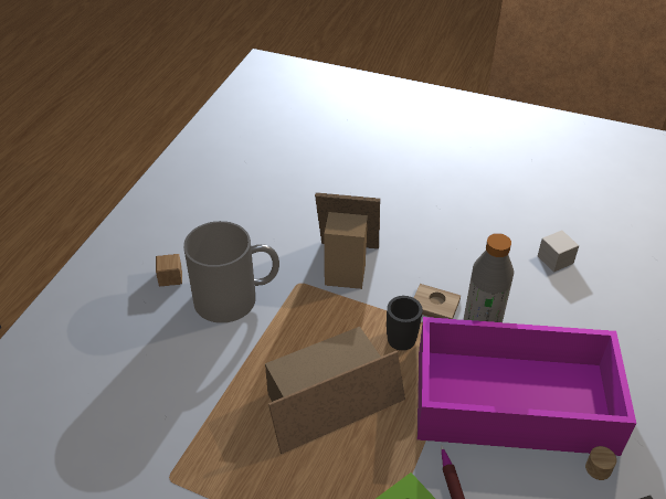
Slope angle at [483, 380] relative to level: 0°
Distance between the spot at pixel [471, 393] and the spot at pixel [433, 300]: 0.168 m
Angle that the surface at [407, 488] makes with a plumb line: 90°
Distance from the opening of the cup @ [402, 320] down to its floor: 0.057 m
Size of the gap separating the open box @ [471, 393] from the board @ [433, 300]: 0.053 m
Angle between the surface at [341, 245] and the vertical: 0°
